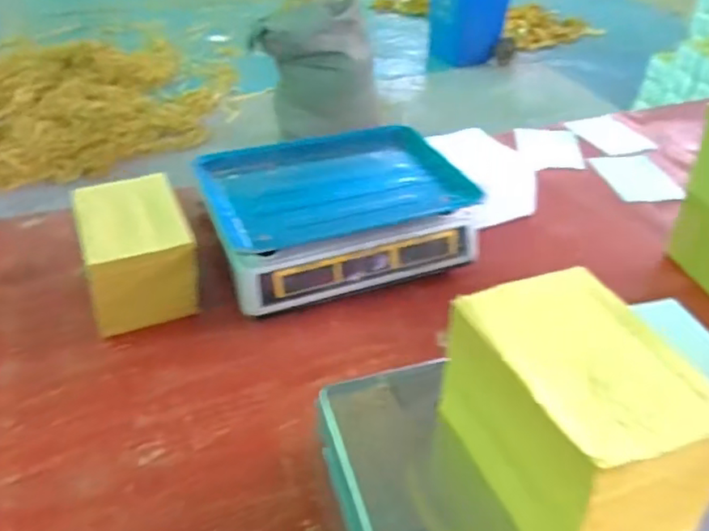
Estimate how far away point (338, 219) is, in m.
0.77
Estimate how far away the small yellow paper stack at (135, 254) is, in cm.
74.1
